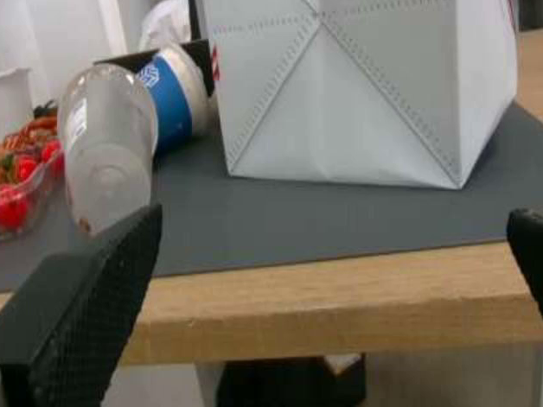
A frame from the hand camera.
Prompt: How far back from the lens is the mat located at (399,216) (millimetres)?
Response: 231 mm.

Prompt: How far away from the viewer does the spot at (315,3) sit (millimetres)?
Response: 281 mm.

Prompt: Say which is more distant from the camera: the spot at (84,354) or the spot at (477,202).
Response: The spot at (477,202).

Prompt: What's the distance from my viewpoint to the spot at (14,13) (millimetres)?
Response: 896 mm.

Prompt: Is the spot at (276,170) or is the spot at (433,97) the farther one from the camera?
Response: The spot at (276,170).

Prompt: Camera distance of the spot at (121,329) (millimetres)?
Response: 96 mm.

